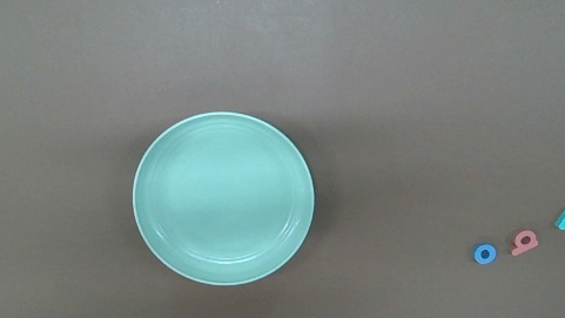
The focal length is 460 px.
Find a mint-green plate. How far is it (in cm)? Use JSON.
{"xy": [224, 191], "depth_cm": 51.6}
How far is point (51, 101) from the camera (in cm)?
49.8
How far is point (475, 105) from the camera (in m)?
0.497
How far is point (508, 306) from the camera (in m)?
0.550
